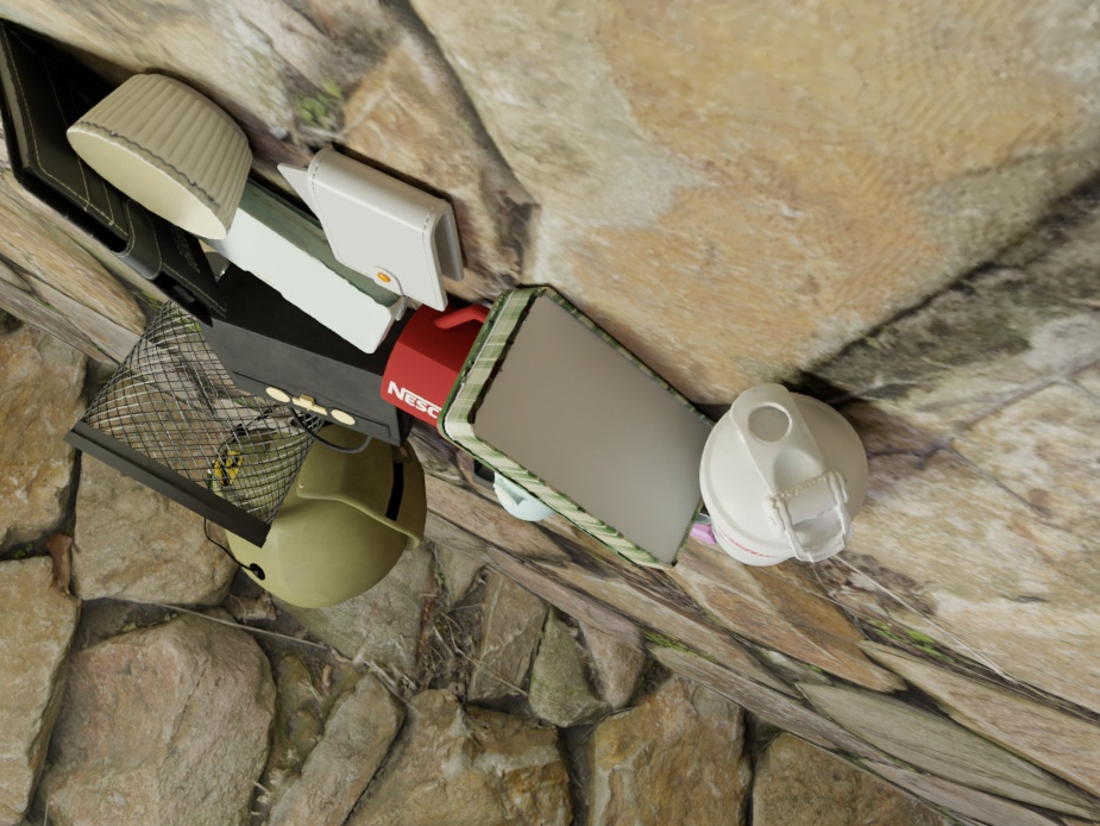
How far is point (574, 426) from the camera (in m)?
0.712
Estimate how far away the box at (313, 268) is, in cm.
80.2
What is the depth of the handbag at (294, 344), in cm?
97.0
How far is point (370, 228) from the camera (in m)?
0.676
